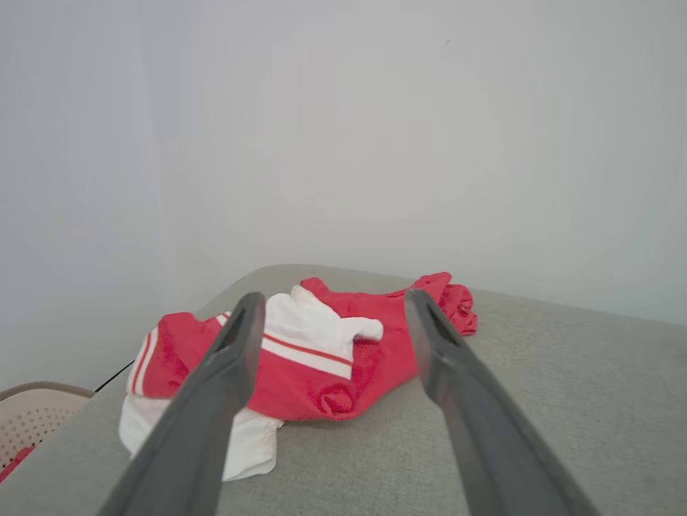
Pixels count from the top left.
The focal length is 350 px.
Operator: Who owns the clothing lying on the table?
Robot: I can't tell from the photo who owns it.
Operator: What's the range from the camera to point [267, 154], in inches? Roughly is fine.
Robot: It's about 28 inches away.
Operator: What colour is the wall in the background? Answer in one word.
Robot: White
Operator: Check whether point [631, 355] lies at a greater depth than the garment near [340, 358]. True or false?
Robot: true
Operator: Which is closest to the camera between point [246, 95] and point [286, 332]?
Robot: Point [286, 332] is closer.
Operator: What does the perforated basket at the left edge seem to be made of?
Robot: It seems to be made of plastic.
